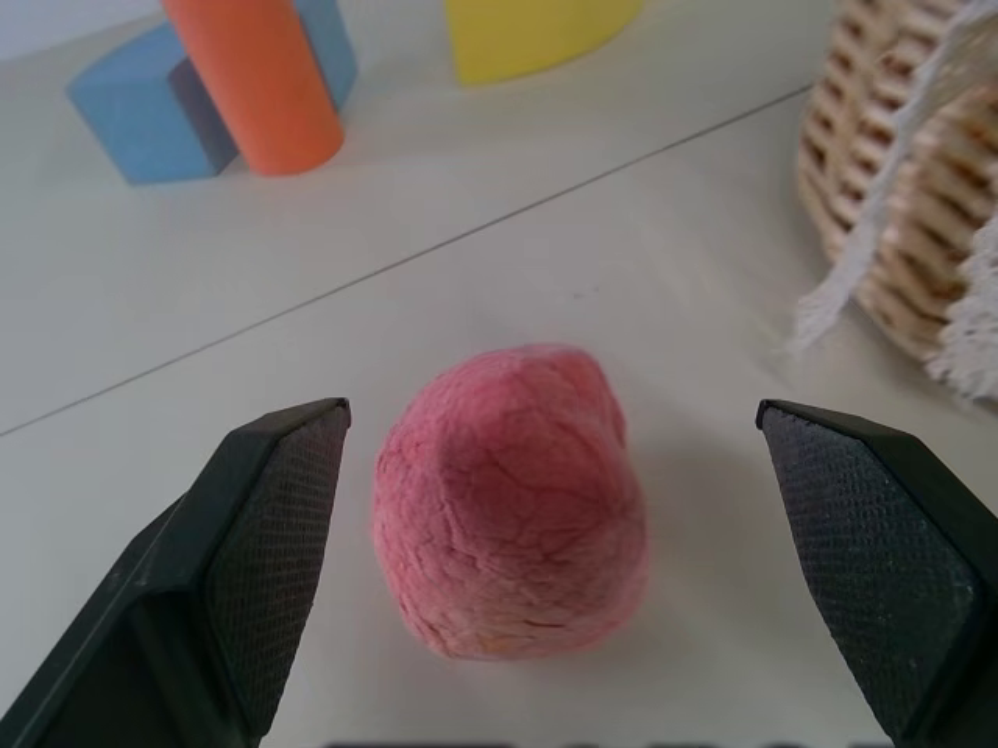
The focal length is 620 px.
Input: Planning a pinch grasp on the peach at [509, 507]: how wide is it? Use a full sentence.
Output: The width of the peach at [509, 507] is 0.054 meters.
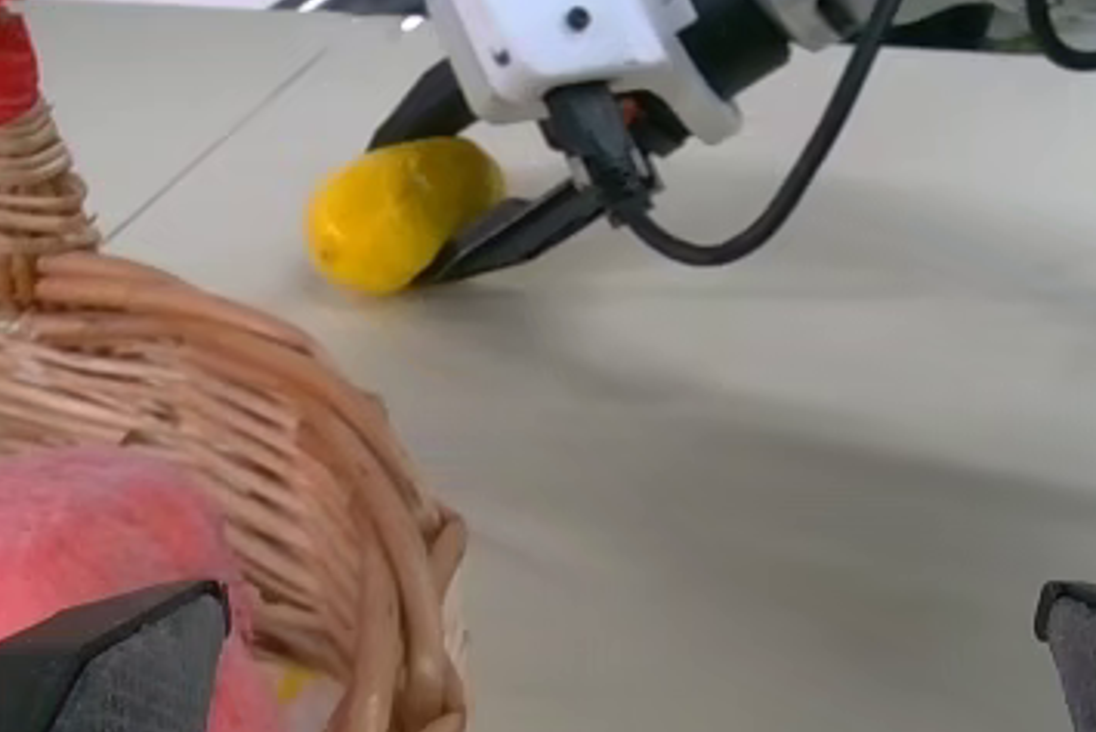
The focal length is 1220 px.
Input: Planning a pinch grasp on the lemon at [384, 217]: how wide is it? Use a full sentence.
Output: The width of the lemon at [384, 217] is 0.042 meters.
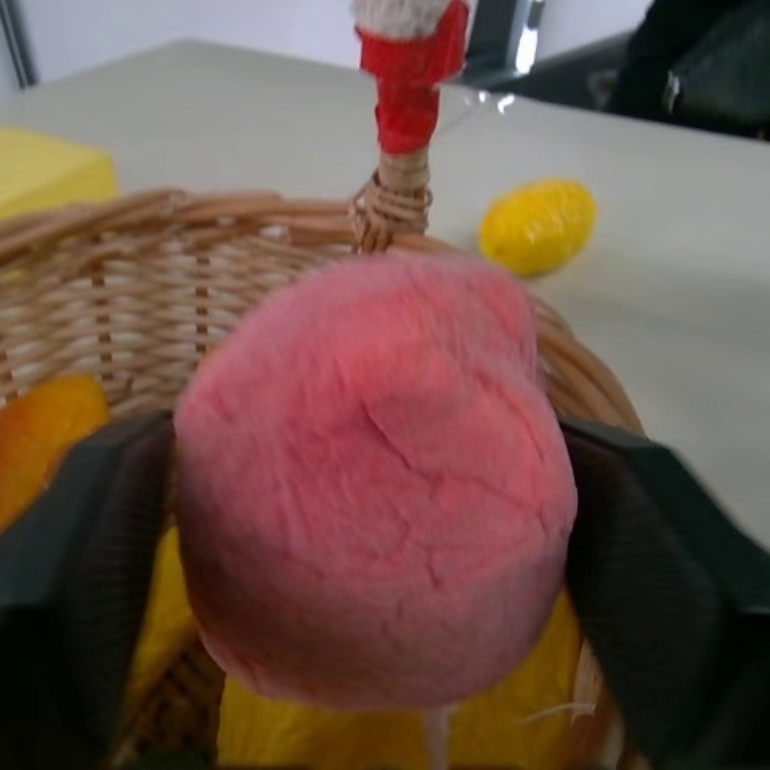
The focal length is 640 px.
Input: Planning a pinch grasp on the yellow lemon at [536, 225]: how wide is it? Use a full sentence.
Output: The width of the yellow lemon at [536, 225] is 0.067 meters.
